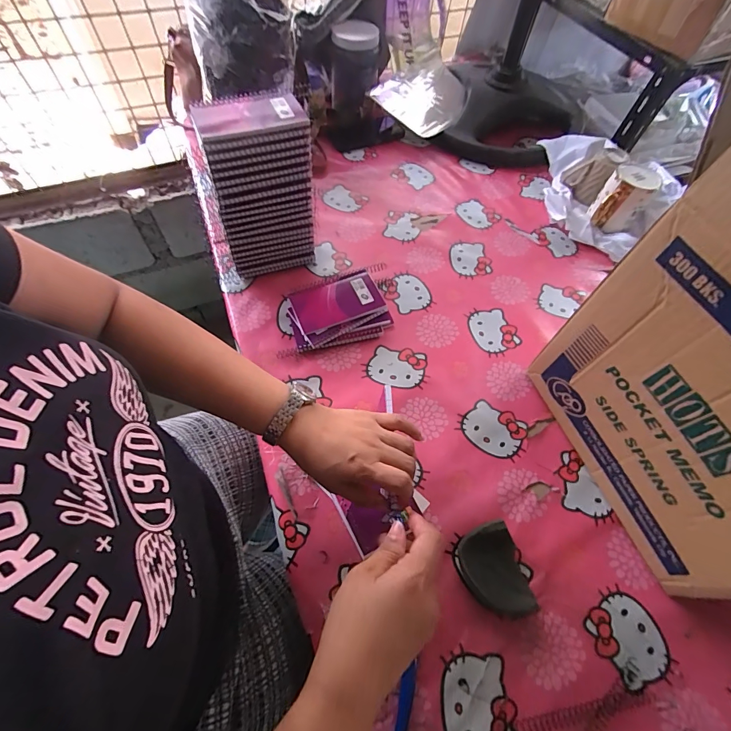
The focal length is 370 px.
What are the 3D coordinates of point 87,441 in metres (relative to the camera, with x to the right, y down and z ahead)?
(-0.171, 0.047, 0.230)

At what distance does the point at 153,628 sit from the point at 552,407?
19.82 inches

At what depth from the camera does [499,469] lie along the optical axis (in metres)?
0.484

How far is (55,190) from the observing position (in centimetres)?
92.9

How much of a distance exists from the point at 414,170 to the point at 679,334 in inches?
23.91

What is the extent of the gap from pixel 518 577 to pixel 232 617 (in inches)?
11.87

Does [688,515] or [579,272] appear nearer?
[688,515]

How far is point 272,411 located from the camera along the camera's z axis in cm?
36.0

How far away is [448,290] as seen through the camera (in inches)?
24.82

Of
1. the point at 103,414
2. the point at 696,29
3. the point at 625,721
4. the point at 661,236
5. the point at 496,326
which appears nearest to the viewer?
the point at 103,414

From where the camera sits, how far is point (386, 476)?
1.097 ft

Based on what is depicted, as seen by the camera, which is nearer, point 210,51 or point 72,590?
point 72,590

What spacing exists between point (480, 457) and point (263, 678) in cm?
34.0

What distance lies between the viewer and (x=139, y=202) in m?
0.994

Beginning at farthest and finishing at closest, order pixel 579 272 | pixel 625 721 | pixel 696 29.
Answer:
pixel 696 29, pixel 579 272, pixel 625 721

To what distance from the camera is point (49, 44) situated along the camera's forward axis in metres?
0.729

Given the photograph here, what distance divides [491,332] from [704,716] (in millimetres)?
476

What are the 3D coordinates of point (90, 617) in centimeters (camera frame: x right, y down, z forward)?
(-13.2, 12.1, 18.0)

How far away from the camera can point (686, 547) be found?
0.382m

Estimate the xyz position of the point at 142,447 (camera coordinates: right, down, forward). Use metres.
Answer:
(-0.156, 0.057, 0.263)

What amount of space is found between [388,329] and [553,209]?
416 mm

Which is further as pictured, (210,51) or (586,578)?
(210,51)

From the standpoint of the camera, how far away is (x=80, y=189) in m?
0.949
